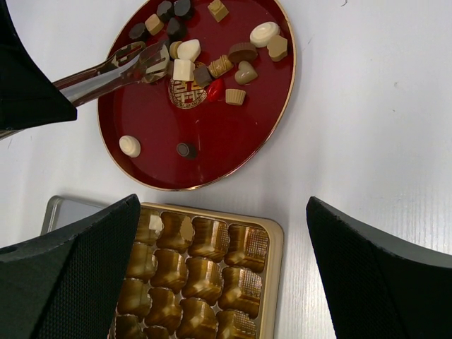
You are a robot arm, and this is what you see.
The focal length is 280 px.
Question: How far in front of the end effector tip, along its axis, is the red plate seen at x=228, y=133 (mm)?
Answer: around 179 millimeters

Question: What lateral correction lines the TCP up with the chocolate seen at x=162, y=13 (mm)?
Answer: 94 millimeters to the left

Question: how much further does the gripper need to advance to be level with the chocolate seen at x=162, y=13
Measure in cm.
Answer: around 35.5 centimeters

